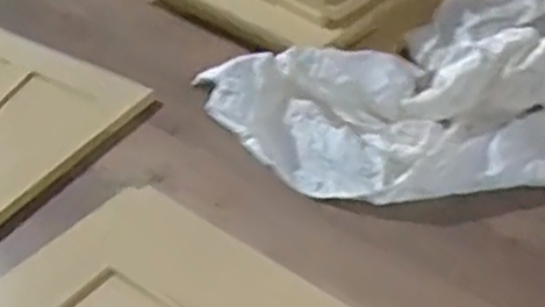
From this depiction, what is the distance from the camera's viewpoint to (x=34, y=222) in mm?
888

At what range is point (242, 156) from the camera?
3.038 ft

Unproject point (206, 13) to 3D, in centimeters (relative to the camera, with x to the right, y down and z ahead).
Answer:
(-9.0, -19.1, 109.8)

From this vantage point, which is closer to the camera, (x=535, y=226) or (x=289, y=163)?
(x=535, y=226)

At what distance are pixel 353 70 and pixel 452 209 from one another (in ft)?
0.634

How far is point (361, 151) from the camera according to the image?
89.1 cm

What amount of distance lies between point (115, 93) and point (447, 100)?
1.296 ft

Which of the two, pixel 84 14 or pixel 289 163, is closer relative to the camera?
pixel 289 163

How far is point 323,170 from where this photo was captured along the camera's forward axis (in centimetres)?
90.1

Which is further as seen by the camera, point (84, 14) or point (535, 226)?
point (84, 14)

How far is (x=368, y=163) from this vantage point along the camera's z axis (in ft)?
2.904

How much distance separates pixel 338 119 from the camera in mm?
904

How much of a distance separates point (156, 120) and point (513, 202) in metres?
0.427

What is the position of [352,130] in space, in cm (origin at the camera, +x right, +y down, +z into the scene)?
(8.9, -2.5, 89.8)

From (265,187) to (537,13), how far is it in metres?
0.453

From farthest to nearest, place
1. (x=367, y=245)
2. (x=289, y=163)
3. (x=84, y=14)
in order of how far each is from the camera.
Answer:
(x=84, y=14), (x=289, y=163), (x=367, y=245)

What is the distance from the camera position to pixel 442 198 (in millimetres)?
836

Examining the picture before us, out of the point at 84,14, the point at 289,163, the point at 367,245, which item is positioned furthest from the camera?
the point at 84,14

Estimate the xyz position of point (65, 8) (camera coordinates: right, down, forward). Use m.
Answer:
(-0.296, -0.207, 1.153)

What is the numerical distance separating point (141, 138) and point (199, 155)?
75mm

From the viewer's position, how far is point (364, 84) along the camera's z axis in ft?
2.959

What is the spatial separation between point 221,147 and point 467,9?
1.295 feet

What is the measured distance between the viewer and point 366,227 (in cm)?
82.7
